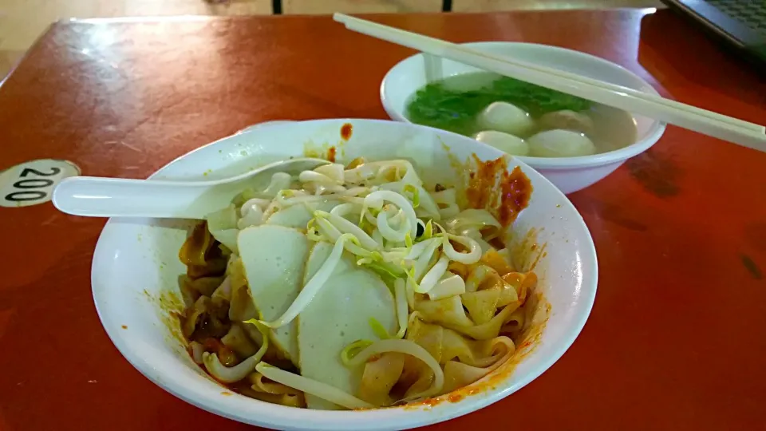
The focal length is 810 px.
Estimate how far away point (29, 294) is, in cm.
35.6
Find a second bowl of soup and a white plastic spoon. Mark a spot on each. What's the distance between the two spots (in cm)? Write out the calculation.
Second bowl of soup: at (524, 111), depth ≈ 45.1 cm
White plastic spoon: at (164, 194), depth ≈ 31.8 cm
Gap in the image plane ≈ 17.2 cm
Depth gap = 45.1 - 31.8 = 13.3 cm
Straight-line distance = √(gap in the image plane² + depth gap²) = √(17.2² + 13.3²) = 21.7 cm
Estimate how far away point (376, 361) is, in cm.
28.5
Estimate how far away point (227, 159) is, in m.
0.349
